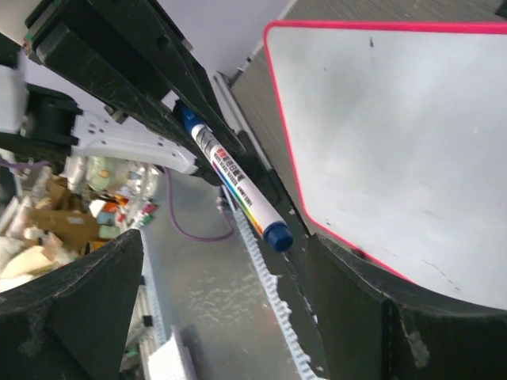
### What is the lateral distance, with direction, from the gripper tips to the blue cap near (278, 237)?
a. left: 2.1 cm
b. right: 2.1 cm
b.

